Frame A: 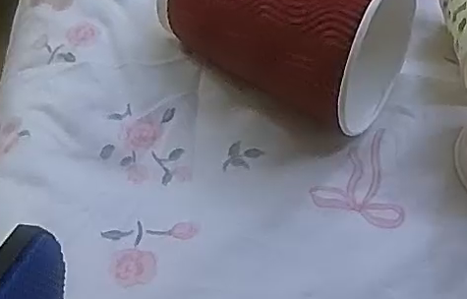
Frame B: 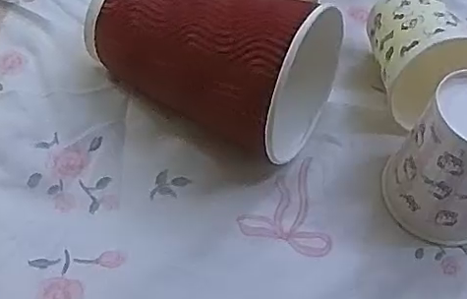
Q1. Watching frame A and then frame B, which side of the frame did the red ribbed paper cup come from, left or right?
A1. right

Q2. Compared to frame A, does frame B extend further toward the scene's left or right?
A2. right

